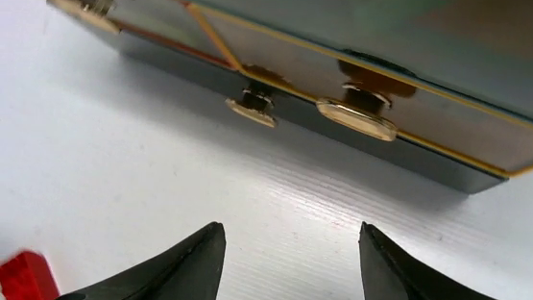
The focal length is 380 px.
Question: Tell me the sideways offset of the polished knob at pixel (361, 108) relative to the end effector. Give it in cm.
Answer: 3.0 cm right

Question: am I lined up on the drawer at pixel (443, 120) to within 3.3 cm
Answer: Nope

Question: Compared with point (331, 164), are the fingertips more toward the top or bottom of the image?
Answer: Bottom

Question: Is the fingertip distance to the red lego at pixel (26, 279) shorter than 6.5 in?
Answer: Nope

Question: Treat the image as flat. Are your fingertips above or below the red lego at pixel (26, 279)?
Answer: Above

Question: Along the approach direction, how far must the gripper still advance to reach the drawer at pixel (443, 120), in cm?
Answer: 4.4 cm

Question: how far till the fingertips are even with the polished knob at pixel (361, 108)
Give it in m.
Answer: 0.053 m

